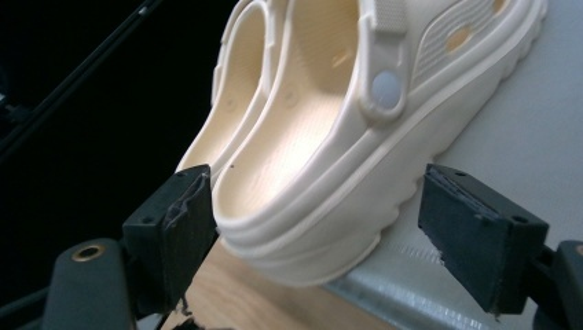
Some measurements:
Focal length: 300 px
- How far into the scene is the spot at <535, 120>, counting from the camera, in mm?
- Roughly 150 millimeters.
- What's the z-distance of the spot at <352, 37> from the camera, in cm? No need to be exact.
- Roughly 21 centimeters.
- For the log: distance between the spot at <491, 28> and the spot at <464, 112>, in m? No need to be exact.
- Roughly 0.04 meters.
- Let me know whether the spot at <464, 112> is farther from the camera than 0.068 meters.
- Yes.
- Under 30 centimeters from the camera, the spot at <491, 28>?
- Yes.
